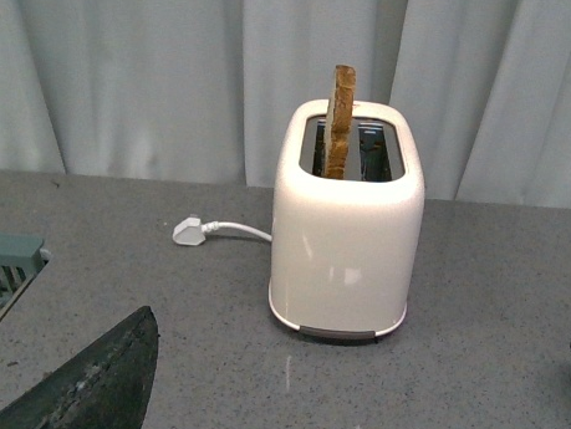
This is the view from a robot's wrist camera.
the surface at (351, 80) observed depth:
40.2 cm
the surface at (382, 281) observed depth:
42.5 cm
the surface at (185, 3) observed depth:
61.9 cm
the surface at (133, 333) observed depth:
8.9 cm
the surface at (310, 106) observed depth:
53.2 cm
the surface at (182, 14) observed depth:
62.6 cm
